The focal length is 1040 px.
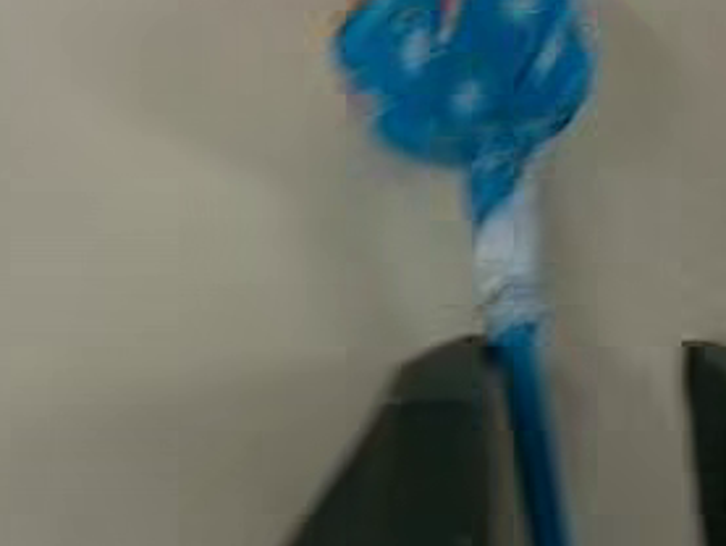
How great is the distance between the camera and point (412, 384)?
0.270 ft

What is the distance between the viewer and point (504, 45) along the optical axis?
0.102 metres

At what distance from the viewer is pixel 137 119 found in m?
0.116

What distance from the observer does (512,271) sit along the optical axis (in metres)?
0.101

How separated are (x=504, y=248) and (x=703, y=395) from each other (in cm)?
2.6

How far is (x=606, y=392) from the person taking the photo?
0.110 metres

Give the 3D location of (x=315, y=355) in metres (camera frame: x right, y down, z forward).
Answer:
(-0.005, 0.009, 0.109)

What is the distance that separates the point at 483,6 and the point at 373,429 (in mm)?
46

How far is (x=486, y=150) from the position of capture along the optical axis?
0.340 feet

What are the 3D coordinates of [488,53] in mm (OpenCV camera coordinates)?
(13, -21, 102)

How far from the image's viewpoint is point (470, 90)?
10.2 centimetres

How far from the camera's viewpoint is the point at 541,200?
117mm

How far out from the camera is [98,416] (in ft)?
0.333

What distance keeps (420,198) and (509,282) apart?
0.020 meters

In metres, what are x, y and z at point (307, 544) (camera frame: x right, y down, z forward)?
(-0.004, 0.018, 0.069)
